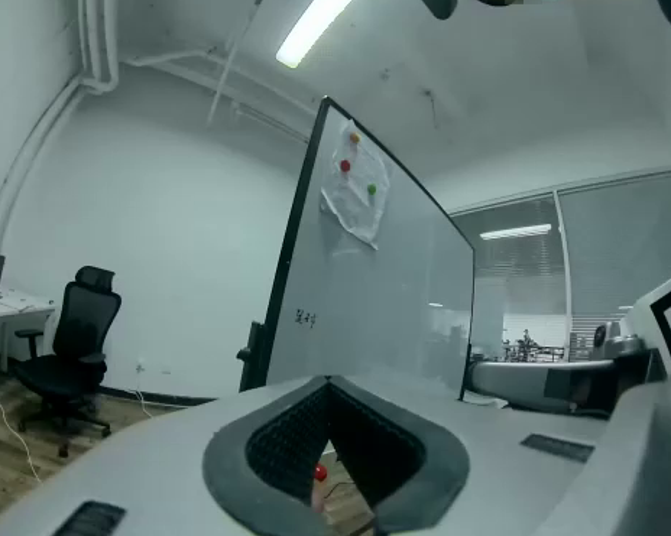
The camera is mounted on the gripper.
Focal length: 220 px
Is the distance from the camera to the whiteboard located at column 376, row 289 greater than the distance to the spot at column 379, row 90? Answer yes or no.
No.
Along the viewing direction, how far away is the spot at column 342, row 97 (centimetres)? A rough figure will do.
About 230 centimetres.
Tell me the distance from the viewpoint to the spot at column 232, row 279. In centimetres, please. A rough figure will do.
About 209 centimetres.
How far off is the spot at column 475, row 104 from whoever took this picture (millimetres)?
About 2013 millimetres.
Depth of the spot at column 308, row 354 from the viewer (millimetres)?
About 405 millimetres.
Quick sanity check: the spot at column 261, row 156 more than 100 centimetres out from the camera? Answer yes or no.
Yes.
